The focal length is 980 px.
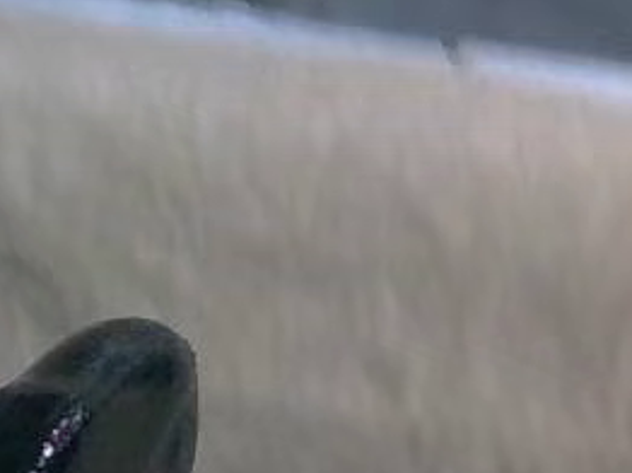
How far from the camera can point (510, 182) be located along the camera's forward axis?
27.1 cm

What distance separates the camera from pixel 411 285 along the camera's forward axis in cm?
29.2

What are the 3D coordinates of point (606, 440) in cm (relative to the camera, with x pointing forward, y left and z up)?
(30.2, -9.4, -6.6)

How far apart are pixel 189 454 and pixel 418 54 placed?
242mm

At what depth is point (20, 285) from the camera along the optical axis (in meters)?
0.326

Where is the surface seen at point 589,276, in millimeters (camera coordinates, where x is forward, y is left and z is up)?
(272, -79, -12)

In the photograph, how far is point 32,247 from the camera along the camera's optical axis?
1.034ft

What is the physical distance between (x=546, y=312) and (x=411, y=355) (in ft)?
0.153

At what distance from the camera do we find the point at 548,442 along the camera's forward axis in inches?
12.17

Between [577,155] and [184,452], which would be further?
[577,155]

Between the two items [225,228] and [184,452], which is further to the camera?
[225,228]

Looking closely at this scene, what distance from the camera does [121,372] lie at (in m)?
0.085

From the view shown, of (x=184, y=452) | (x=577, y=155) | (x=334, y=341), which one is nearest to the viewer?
(x=184, y=452)

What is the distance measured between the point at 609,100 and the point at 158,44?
0.144 m

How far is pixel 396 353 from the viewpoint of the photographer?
0.306 m

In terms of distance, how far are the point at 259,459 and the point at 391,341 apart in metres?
0.075

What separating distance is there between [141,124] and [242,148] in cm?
3.1

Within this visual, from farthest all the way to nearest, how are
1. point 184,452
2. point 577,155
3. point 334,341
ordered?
point 334,341 → point 577,155 → point 184,452

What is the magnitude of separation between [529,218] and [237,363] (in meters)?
0.109

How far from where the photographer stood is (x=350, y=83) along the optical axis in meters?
0.299

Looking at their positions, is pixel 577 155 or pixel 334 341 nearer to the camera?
pixel 577 155

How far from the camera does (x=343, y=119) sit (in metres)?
0.285

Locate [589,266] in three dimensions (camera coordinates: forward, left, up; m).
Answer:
(0.272, -0.079, -0.009)
